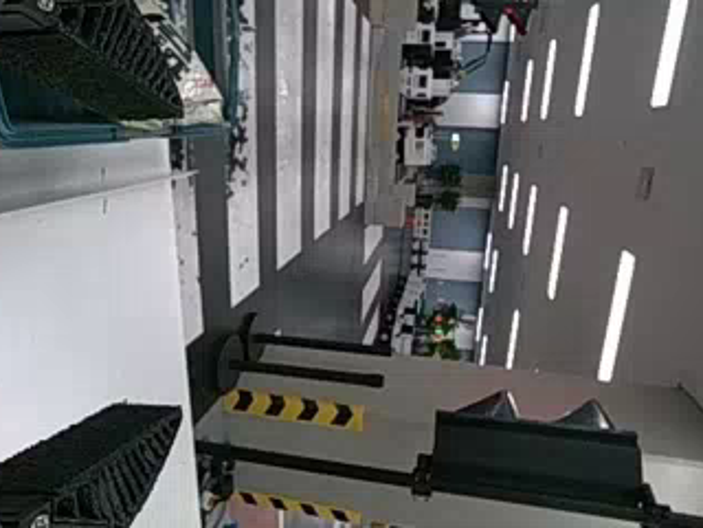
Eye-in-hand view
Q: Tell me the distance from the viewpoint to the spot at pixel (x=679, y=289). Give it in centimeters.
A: About 304.7 cm from the camera.
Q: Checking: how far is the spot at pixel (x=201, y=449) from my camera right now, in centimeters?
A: Looks like 184.8 cm.
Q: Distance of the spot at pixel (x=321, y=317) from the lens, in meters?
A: Looks like 4.854 m.
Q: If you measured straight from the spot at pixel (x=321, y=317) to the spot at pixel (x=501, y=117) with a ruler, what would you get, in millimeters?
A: roughly 11402 mm
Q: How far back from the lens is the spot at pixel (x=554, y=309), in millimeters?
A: About 6227 mm from the camera.
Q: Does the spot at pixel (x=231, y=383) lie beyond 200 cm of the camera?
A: Yep.
